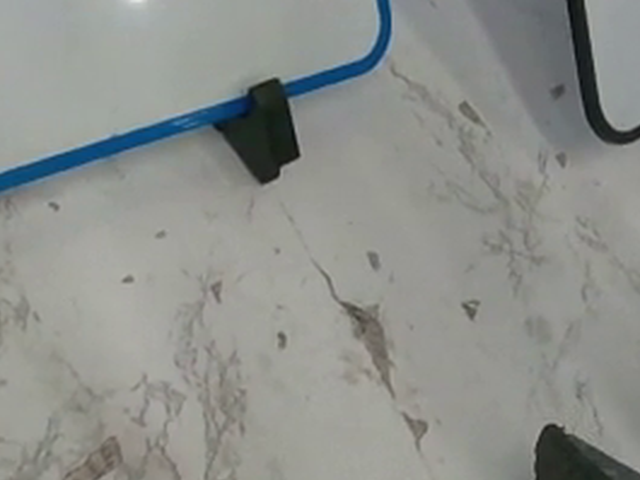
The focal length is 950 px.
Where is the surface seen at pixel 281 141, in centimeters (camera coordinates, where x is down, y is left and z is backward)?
(-3.6, 1.5, -36.2)

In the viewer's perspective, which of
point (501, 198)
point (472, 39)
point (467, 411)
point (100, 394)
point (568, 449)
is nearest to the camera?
point (568, 449)

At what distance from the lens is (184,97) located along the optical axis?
1.124 feet

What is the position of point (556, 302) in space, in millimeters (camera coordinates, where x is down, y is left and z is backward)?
(27, -100, -407)

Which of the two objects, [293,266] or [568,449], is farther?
[293,266]

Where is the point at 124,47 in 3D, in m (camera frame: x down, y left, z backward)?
(-0.065, 0.067, -0.326)

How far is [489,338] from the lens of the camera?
38.4 cm

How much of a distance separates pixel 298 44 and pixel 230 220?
2.84 inches

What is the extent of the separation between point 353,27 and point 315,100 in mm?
37

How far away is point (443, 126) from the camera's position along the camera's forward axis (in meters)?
0.432

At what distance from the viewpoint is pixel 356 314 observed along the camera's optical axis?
14.34 inches

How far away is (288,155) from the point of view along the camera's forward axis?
0.367 m

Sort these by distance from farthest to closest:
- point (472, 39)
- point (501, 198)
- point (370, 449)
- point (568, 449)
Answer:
point (472, 39) > point (501, 198) > point (370, 449) > point (568, 449)

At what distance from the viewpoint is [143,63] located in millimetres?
331

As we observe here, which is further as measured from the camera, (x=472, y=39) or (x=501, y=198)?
(x=472, y=39)

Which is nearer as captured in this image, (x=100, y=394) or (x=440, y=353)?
(x=100, y=394)

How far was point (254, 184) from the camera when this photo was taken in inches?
14.84

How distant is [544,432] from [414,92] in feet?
0.956

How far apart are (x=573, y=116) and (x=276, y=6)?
175 mm

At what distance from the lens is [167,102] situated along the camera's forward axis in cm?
33.8

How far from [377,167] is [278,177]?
0.153ft

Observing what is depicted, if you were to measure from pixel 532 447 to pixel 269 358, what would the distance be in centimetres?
11.1

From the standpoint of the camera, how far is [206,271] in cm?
35.0
